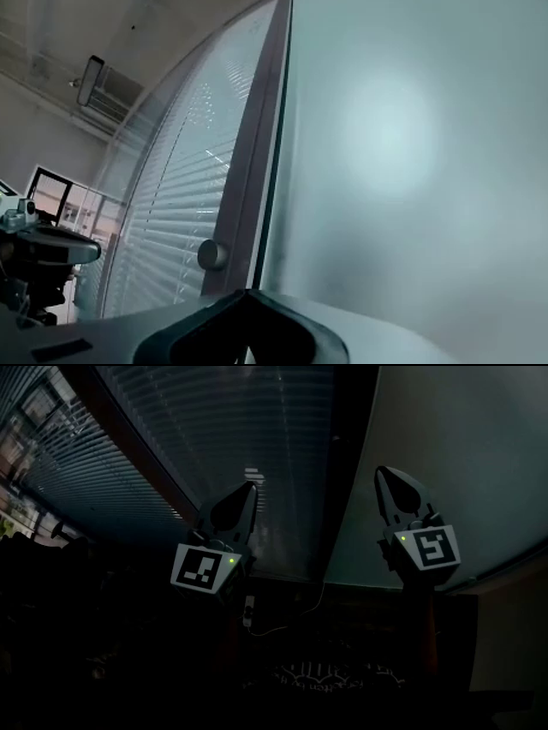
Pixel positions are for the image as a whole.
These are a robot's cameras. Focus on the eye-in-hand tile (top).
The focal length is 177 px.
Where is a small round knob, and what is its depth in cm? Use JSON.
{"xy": [213, 252], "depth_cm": 17.8}
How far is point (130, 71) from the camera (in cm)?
230.3
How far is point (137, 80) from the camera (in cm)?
250.1
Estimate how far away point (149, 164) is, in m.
0.490
